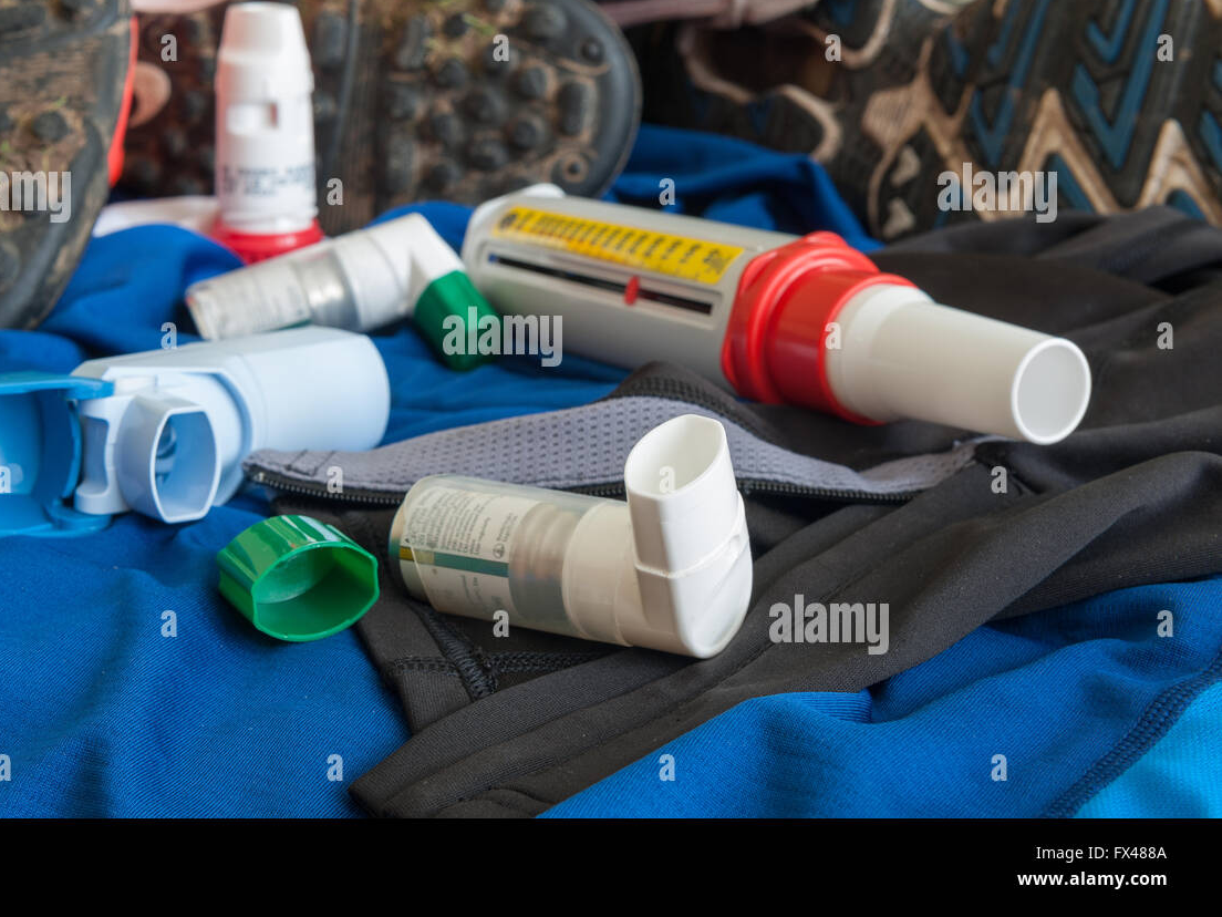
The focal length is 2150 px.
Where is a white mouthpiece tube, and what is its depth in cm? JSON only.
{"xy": [956, 369], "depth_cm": 49.8}
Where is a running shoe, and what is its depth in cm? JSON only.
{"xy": [387, 76], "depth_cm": 68.8}
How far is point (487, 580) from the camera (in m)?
0.452
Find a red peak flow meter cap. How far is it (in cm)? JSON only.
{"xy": [795, 320], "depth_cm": 53.8}
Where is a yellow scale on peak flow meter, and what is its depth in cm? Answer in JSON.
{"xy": [619, 244], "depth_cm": 59.1}
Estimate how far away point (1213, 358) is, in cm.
53.2
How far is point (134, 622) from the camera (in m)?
0.448
